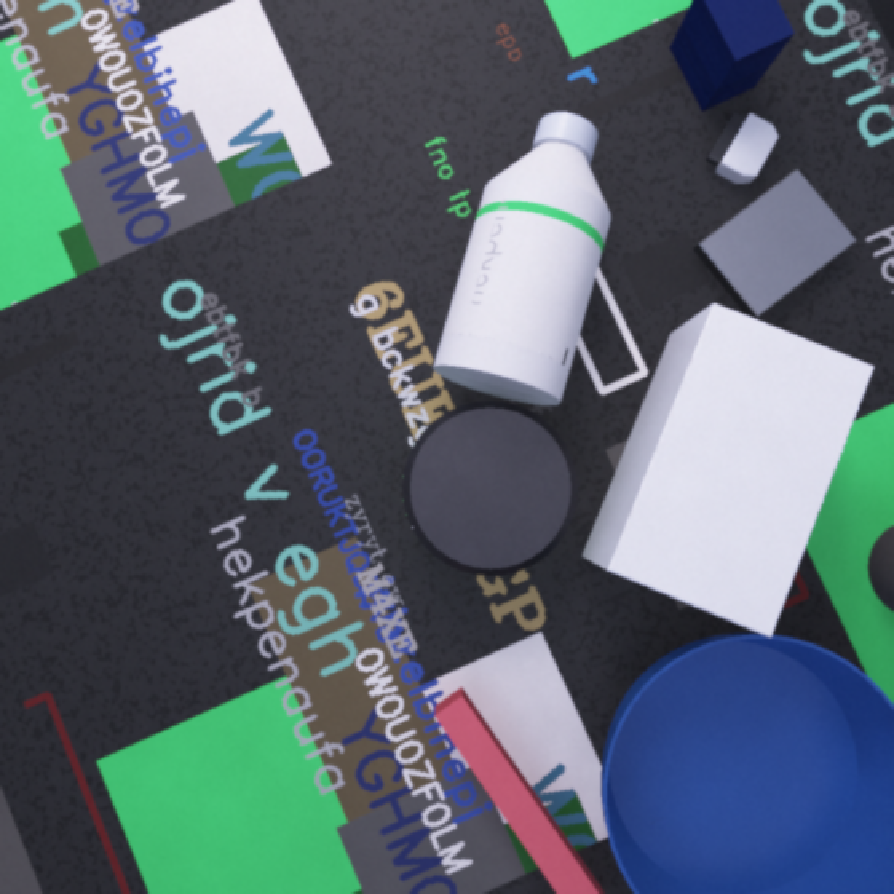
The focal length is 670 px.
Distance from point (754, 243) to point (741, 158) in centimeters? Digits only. 4.6
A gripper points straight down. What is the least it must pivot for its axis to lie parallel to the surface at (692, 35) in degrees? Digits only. 0
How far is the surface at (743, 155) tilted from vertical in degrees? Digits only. 90
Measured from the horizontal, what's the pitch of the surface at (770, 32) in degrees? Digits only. 1
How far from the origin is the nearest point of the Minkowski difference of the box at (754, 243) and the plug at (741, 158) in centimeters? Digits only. 1.0
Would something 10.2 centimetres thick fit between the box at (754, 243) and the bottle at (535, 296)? Nope
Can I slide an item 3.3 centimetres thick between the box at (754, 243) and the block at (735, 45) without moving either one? Yep
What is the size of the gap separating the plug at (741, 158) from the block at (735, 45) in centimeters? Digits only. 0.9
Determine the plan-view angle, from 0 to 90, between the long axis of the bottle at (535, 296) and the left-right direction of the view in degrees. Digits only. 74
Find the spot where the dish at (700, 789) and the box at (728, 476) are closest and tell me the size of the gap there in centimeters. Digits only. 0.3
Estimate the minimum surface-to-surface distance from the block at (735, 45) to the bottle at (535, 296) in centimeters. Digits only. 7.2
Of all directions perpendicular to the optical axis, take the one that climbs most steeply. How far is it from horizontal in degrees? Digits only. 4
